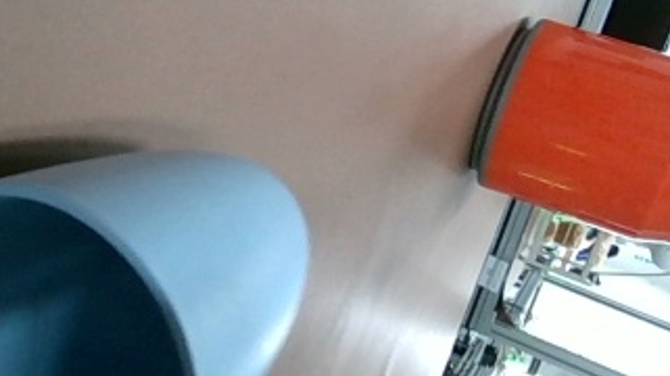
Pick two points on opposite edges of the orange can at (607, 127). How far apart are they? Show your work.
Actual size ≈ 16.7 cm
Opposite edges: (577, 216), (635, 46)
Size in the image = sqrt((635 - 577)^2 + (216 - 46)^2) = 180 px
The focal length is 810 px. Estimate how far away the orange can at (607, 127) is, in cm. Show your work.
Distance from the camera = focal length * actual size / size in the image = 810 * 16.7 / 180 = 75.2 cm
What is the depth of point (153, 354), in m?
0.214
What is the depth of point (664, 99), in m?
0.710
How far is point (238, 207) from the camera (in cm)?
18.7
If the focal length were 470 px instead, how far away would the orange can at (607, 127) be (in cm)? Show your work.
Distance from the camera = focal length * actual size / size in the image = 470 * 16.7 / 180 = 43.6 cm
